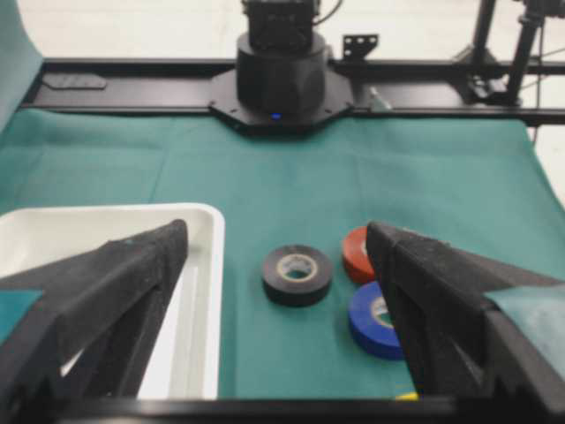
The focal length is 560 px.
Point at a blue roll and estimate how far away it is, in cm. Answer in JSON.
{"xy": [373, 333], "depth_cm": 46.4}
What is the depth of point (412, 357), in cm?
13.8
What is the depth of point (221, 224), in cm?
53.8
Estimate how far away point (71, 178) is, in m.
0.672
